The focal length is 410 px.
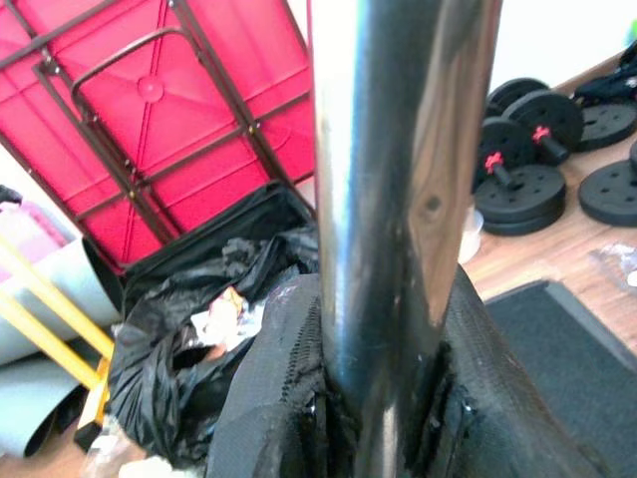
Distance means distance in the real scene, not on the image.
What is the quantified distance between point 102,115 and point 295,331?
1.212 metres

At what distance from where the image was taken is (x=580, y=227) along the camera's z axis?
85.6 centimetres

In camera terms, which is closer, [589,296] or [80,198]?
[589,296]

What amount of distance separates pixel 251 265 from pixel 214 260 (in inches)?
4.71

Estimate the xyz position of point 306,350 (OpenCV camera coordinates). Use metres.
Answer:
(-0.002, 0.017, 0.063)

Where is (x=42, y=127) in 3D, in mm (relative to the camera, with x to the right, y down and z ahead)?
(-734, -297, 1074)

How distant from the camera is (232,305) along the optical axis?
0.882 metres

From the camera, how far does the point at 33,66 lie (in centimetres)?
100.0

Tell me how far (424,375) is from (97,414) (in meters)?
1.190

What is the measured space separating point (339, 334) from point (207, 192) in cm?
120.2

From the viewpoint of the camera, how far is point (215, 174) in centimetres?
118.5

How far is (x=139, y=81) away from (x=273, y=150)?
0.388 m

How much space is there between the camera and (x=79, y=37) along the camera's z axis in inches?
39.21

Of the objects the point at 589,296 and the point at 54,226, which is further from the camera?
the point at 54,226

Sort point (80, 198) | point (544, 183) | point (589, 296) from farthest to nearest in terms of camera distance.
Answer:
1. point (80, 198)
2. point (544, 183)
3. point (589, 296)

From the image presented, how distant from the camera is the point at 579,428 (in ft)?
1.840

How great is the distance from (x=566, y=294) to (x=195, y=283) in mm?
769

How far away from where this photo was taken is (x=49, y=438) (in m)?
1.115

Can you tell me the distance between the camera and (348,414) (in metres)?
0.063

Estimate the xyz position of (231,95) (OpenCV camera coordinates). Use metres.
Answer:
(-0.229, -0.379, 1.069)

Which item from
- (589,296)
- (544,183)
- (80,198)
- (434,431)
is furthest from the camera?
(80,198)

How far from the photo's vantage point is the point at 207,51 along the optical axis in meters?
1.022
